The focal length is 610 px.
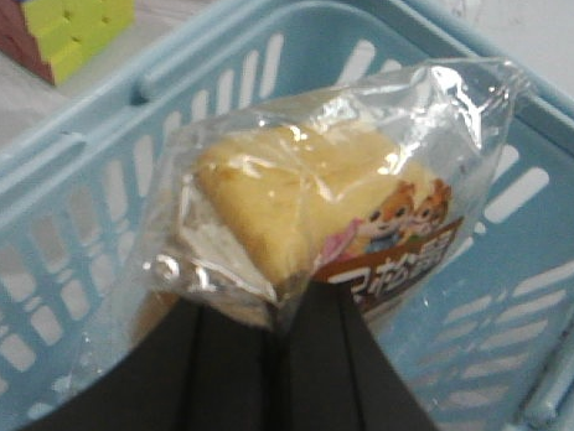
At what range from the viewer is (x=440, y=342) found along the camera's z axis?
1.235 ft

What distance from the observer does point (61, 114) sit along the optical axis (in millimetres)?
236

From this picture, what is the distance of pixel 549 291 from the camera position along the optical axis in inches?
11.48

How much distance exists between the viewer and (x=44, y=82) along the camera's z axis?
1.485ft

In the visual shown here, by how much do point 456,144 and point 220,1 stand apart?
0.179 metres

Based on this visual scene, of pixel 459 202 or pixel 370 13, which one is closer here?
pixel 459 202

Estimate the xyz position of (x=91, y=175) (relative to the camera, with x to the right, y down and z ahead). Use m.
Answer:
(-0.085, -0.017, 0.260)

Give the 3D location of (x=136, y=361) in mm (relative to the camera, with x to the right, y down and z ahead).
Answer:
(-21, 20, 85)

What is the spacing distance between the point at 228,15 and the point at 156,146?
71 millimetres

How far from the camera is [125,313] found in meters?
0.130

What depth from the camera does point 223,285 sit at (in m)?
0.102

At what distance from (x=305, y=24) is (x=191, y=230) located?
239mm

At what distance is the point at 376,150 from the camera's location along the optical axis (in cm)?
12.7

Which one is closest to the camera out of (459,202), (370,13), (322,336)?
(322,336)

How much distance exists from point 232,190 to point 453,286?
0.315 meters

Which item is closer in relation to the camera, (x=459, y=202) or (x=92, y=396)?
(x=92, y=396)

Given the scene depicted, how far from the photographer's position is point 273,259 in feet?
0.341

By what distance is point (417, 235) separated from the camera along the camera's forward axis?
0.131 meters

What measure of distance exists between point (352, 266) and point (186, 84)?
0.181 metres

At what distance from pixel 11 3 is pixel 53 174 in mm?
200

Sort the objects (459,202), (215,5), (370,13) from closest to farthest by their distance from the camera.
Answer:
(459,202) < (215,5) < (370,13)

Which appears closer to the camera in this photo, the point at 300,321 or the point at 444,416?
the point at 300,321

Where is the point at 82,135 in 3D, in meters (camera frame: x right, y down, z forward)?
(-0.083, -0.033, 0.245)
